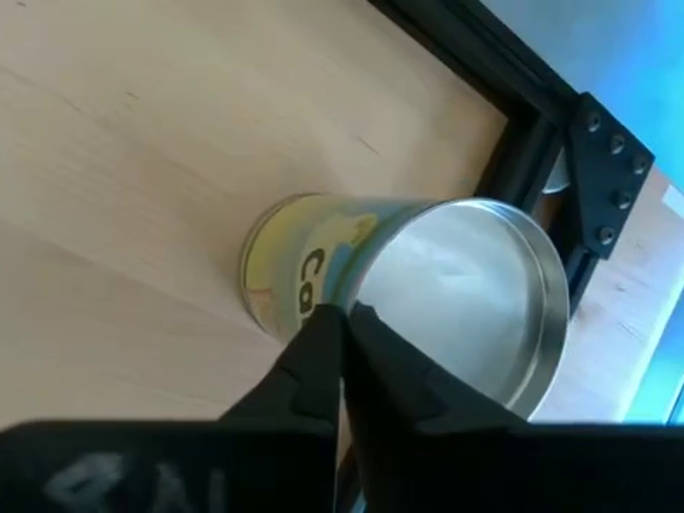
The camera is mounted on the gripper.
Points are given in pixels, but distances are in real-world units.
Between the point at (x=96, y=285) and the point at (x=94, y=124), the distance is 2.2 inches.
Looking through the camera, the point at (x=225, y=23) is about 6.5 inches away.
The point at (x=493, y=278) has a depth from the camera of 5.3 inches.
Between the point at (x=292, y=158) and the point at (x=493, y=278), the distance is 3.6 inches.
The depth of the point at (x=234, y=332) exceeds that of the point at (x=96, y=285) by 1.0 inches.
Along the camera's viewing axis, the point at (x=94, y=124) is 6.0 inches out.
